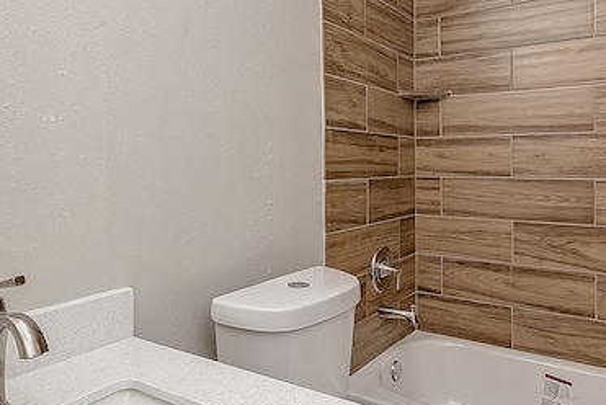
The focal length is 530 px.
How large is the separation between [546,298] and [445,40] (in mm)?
1090

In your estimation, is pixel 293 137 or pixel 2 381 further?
pixel 293 137

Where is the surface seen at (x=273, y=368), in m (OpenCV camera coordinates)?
(-0.06, 0.35, 1.14)

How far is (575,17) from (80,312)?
1.88 metres

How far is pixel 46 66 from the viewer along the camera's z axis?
89 cm

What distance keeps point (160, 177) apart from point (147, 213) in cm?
8

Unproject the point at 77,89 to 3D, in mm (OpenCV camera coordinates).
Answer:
(-407, -206, 937)

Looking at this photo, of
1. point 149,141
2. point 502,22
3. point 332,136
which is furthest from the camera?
point 502,22

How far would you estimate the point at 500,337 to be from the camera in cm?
213

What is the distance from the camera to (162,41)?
43.1 inches

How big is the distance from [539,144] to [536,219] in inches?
11.2

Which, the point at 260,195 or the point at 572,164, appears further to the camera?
the point at 572,164

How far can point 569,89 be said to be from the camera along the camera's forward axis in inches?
75.1

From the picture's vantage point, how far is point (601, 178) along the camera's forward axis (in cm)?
188

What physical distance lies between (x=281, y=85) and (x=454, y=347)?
1318 mm

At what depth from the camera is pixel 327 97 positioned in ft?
5.42

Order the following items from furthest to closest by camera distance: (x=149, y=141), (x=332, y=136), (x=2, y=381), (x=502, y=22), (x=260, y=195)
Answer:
(x=502, y=22)
(x=332, y=136)
(x=260, y=195)
(x=149, y=141)
(x=2, y=381)

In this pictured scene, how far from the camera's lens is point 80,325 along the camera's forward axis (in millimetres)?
955

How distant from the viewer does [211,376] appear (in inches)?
34.3

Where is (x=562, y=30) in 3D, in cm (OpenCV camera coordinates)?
(96, -64, 191)

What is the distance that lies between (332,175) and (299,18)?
1.63 ft

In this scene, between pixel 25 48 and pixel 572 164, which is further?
pixel 572 164

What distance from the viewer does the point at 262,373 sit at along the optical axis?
1150mm
